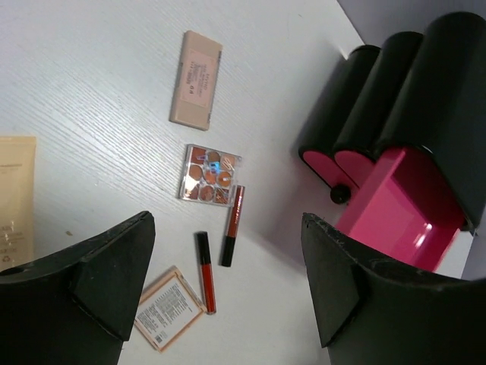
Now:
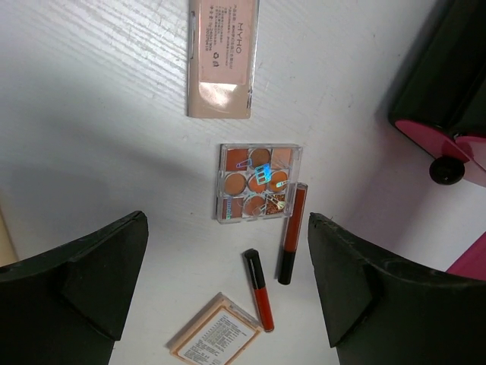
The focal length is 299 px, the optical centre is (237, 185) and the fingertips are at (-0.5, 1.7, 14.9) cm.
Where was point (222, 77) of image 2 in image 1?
[194, 100]
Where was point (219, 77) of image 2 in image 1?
[192, 100]
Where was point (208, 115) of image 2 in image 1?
[182, 122]
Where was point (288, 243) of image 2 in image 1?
[230, 230]
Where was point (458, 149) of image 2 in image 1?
[348, 179]
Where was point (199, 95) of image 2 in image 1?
[179, 108]
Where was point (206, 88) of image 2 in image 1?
[184, 105]
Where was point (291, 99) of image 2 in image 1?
[235, 127]
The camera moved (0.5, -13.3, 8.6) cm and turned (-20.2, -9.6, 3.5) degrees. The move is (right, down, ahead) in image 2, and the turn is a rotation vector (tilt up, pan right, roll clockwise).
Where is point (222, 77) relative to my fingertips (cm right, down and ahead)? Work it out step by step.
Same point in image 1: (194, 100)
Lens distortion: small
Corrected for the turn = (194, 100) rotated by (20.2, 9.6, -3.5) degrees = (232, -29)
Shift in y = -29 - 77 = -106 px
Pixels from centre = -29 - 185 = -214 px
Depth = (focal length * move down - pixels from centre * move ahead) / shift = (299 * (-13.3) - (-214) * 8.6) / (-106) = (-3976.7 - (-1840.4)) / (-106) = -2136.3 / (-106) = 20.2 cm
Right of the camera = (x - centre x) * depth / focal length = (222 - 237) * 20.2 / 299 = -1.0 cm
Down from the camera = (y - centre y) * depth / focal length = (77 - 185) * 20.2 / 299 = -7.3 cm
From the fingertips = (right, down, depth) - fingertips = (-1.0, -7.3, 20.2) - (-0.5, 1.7, 14.9) = (-0.5, -9.0, 5.3) cm
Between the fingers? no
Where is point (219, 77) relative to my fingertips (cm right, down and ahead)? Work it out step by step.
Same point in image 1: (192, 100)
Lens distortion: small
Corrected for the turn = (192, 100) rotated by (20.2, 9.6, -3.5) degrees = (230, -28)
Shift in y = -28 - 77 = -105 px
Pixels from centre = -28 - 185 = -213 px
Depth = (focal length * move down - pixels from centre * move ahead) / shift = (299 * (-13.3) - (-213) * 8.6) / (-105) = (-3976.7 - (-1831.8)) / (-105) = -2144.9 / (-105) = 20.4 cm
Right of the camera = (x - centre x) * depth / focal length = (219 - 237) * 20.4 / 299 = -1.2 cm
Down from the camera = (y - centre y) * depth / focal length = (77 - 185) * 20.4 / 299 = -7.4 cm
From the fingertips = (right, down, depth) - fingertips = (-1.2, -7.4, 20.4) - (-0.5, 1.7, 14.9) = (-0.7, -9.1, 5.5) cm
Between the fingers? no
